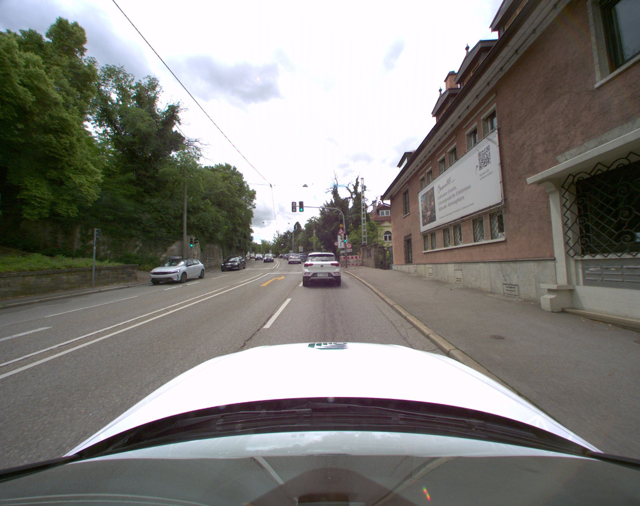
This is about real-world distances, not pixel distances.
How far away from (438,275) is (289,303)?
6.83 metres

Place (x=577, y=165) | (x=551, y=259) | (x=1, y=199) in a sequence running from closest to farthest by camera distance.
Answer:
(x=577, y=165)
(x=551, y=259)
(x=1, y=199)

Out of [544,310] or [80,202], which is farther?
[80,202]

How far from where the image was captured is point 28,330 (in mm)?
4083

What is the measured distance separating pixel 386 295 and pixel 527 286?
367 centimetres

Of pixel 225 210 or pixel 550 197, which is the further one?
pixel 225 210

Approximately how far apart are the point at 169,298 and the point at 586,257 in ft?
39.6

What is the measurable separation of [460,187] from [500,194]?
2079 millimetres

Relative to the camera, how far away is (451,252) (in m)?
9.52

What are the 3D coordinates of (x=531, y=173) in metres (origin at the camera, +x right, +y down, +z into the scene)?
(4.91, -1.82, 5.69)

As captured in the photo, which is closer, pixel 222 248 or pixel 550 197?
pixel 550 197

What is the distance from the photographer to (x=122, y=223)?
20665 mm

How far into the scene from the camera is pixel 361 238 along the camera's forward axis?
29.9m

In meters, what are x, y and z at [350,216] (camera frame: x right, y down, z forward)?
(3.88, -5.24, 35.87)

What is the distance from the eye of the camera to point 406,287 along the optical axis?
934 cm

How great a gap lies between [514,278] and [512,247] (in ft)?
2.67

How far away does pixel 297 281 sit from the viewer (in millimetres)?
13498

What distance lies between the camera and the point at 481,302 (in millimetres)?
6118

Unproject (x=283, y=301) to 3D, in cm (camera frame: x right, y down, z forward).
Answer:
(-135, 163, 792)

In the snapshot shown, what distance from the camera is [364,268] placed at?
2058 centimetres

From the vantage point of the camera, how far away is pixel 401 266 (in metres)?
15.9

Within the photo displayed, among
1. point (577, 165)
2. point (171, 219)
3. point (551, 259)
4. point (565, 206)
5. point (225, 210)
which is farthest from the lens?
point (225, 210)

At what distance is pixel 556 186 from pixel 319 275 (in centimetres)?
762
